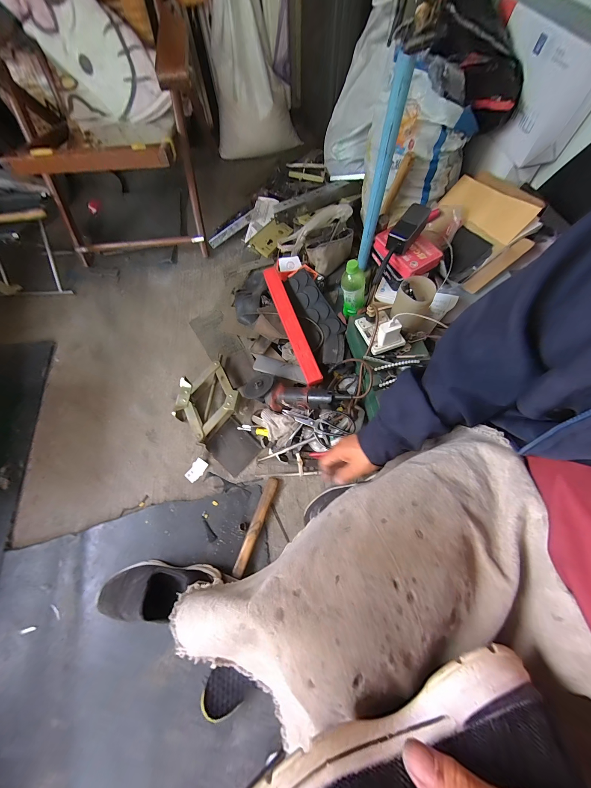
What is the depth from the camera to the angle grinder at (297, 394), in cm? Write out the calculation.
Edge pixels: (245, 384), (336, 407)
Actual size parallel to the image plane ≈ 25.4 cm
Size in the image = √((336 − 245)² + (407 − 384)²) = 94 px
Focal length ≈ 260 px
Distance from the camera = focal length × actual size ÷ size in the image = 260 × 25.4 ÷ 94 = 70.3 cm
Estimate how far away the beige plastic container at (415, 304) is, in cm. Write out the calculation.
Edge pixels: (424, 276), (402, 331)
Actual size parallel to the image plane ≈ 14.4 cm
Size in the image = √((424 − 402)² + (331 − 276)²) = 59 px
Distance from the camera = focal length × actual size ÷ size in the image = 260 × 14.4 ÷ 59 = 63.5 cm
